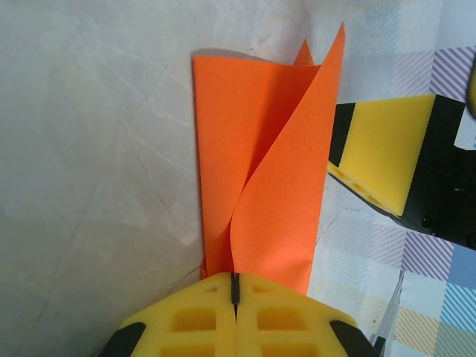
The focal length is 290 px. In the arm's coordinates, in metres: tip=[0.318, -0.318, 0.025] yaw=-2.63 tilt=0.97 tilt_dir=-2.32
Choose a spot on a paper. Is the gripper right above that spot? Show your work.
Paper: at (279, 178)
Going straight down, the gripper lands at: (221, 284)
Offset right in the picture ≈ 0.019 m
Offset up in the picture ≈ 0.033 m
Picture right, in the arm's axes = (cos(yaw), sin(yaw)) = (cos(-2.63), sin(-2.63)) = (-0.872, -0.490)
Picture up, in the arm's axes = (-sin(yaw), cos(yaw)) = (0.490, -0.872)
Move = offset right · picture right + offset up · picture up = 0.019 · (-0.872, -0.490) + 0.033 · (0.490, -0.872) = (0.000, -0.038) m
Goal = tip + move = (0.318, -0.318) + (0.000, -0.038) = (0.318, -0.356) m
Length of the move = √(0.000² + (-0.038)²) = 0.038 m
Lined up (within 0.02 m)? 0.038 ≥ 0.02, so no
